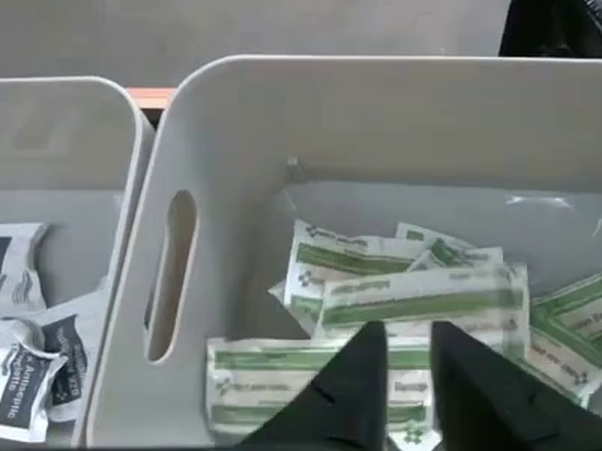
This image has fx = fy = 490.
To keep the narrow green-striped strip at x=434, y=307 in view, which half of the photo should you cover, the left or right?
left
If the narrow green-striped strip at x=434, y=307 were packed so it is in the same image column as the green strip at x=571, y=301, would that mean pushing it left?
no
